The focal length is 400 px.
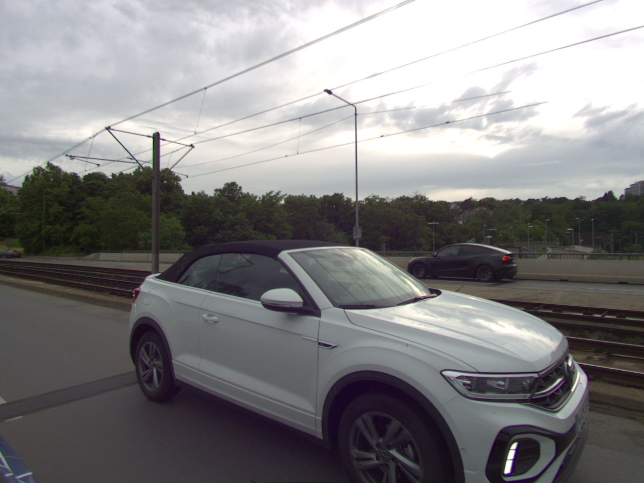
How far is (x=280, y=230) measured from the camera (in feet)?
222

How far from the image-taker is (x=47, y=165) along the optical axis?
215 feet

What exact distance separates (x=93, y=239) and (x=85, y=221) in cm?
988

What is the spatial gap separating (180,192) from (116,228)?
89.5ft

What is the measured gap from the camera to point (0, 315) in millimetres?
9009

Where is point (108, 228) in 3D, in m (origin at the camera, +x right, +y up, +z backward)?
(-29.03, 1.64, -53.60)

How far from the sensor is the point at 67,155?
14793 mm

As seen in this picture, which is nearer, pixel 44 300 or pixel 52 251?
pixel 44 300

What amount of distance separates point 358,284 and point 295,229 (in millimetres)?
68669

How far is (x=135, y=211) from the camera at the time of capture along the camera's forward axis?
6231cm

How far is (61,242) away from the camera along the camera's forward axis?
61683 millimetres

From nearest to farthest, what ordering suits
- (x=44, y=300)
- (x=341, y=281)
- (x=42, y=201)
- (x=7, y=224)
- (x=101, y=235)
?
(x=341, y=281) → (x=44, y=300) → (x=101, y=235) → (x=42, y=201) → (x=7, y=224)

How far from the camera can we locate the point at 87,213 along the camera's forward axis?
60.5 m

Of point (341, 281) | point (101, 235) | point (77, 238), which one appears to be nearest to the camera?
point (341, 281)

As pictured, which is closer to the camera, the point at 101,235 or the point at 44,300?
the point at 44,300

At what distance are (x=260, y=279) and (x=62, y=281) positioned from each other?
19.7m

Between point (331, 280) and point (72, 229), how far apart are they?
73715 millimetres

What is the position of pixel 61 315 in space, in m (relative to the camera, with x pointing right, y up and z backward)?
(-5.91, -1.63, -8.95)

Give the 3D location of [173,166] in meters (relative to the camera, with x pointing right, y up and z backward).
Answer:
(-6.70, 3.28, -17.90)

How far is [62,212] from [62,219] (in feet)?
6.00

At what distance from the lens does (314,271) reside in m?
4.59

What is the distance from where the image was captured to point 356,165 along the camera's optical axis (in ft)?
88.6

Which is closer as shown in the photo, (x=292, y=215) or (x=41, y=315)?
(x=41, y=315)
